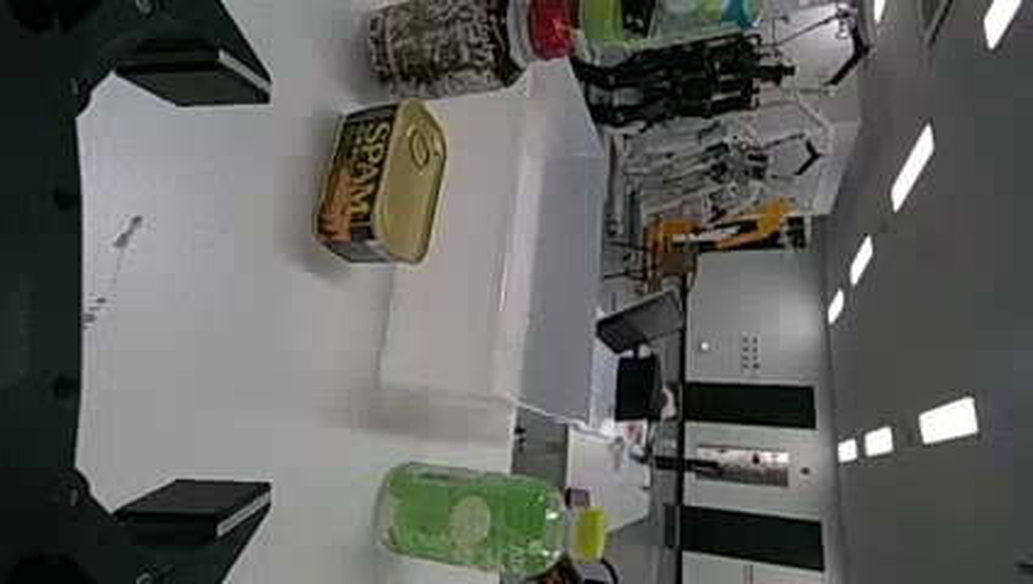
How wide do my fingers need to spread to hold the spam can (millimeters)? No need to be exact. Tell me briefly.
I'd estimate 67 mm.
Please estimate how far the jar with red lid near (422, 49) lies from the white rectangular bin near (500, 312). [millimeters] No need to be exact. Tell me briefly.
Roughly 180 mm.
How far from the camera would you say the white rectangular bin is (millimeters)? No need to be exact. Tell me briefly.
Estimated at 356 mm.
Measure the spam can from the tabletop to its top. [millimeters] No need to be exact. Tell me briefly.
It stands 50 mm high.
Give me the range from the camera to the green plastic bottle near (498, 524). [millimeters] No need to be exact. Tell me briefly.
334 mm or so.
